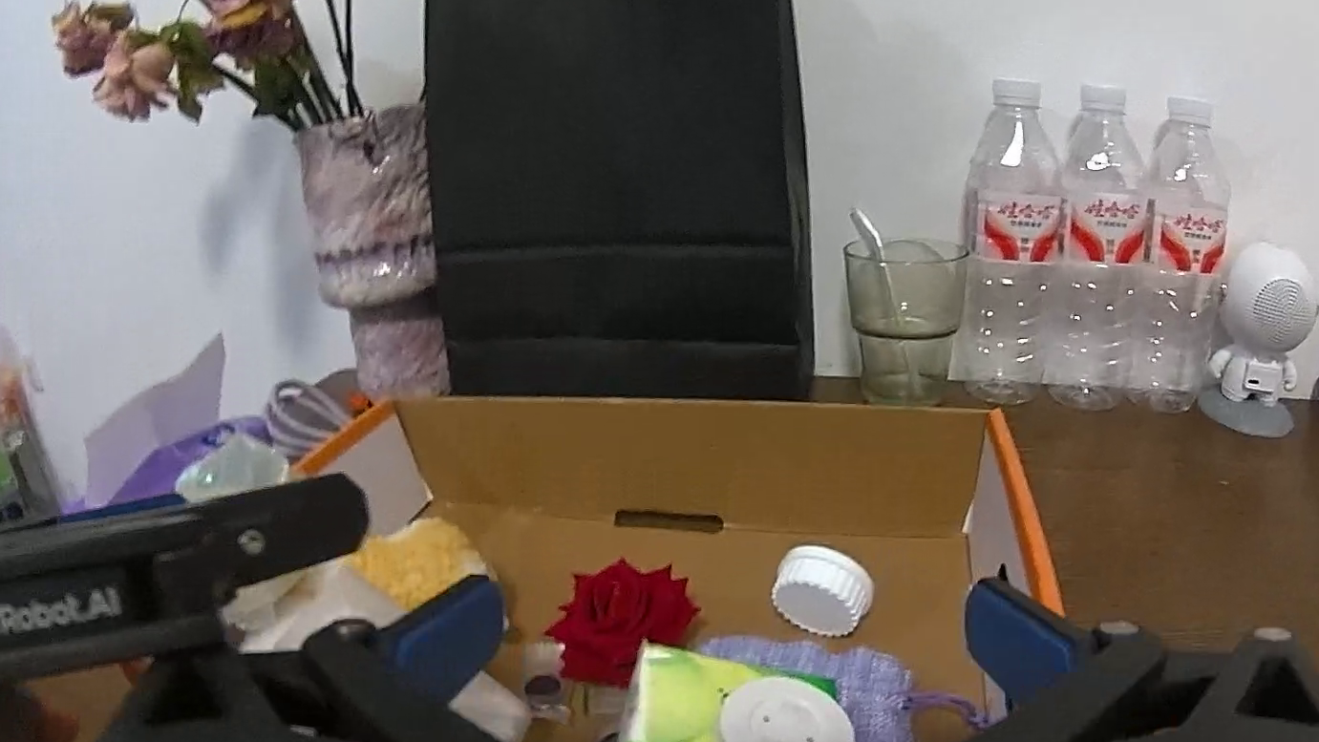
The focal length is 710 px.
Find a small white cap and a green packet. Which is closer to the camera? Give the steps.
Small white cap: pixel (820, 593), depth ≈ 27.2 cm
Green packet: pixel (677, 692), depth ≈ 20.2 cm
Depths: 20.2 < 27.2
Closer: green packet
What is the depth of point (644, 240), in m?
0.432
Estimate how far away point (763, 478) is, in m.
0.352
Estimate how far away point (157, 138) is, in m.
0.623
